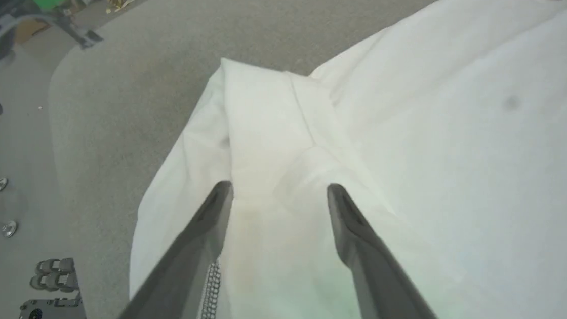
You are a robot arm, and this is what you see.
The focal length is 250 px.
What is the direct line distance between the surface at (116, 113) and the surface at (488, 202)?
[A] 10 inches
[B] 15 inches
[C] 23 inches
A
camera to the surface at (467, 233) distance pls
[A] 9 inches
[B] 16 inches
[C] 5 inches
C
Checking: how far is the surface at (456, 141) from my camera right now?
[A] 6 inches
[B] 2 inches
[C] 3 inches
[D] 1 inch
A
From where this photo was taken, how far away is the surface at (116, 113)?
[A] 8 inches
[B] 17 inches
A
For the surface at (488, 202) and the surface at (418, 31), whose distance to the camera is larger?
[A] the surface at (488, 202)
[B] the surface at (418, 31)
B
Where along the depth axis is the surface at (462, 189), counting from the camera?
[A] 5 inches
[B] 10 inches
A
